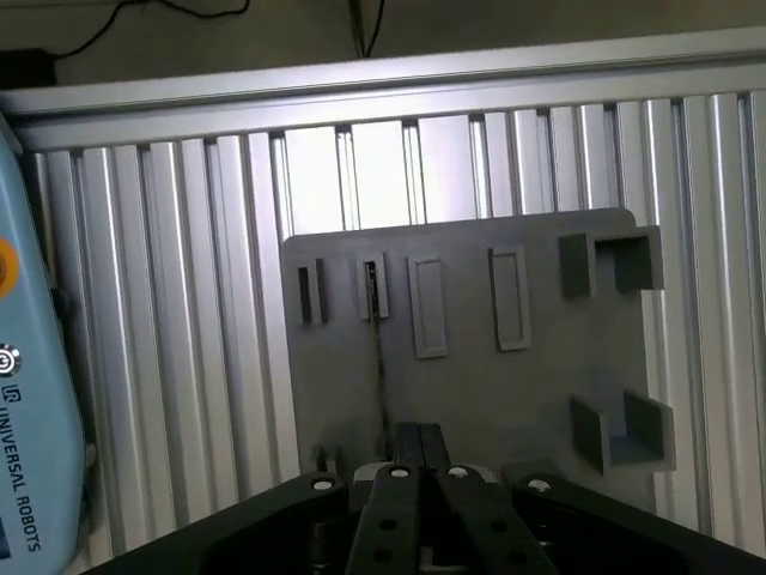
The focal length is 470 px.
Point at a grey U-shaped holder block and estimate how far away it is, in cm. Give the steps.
Position in the image: (648, 443)
Opposite edges: (573, 435), (673, 428)
Apparent span = sqrt((673 - 573)**2 + (435 - 428)**2) = 100 px
True span ~ 5.1 cm
Depth = focal length * true span / apparent span = 470 * 5.1 / 100 = 24.0 cm
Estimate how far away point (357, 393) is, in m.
0.27
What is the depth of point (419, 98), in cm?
27.9
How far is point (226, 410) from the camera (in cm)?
28.2
